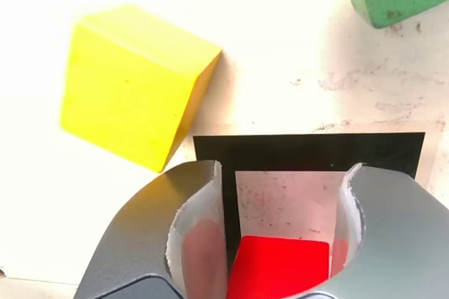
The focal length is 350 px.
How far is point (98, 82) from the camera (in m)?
0.110
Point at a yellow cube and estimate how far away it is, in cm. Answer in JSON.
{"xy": [139, 71], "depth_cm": 10.6}
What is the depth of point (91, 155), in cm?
17.8
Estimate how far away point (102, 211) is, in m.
0.198
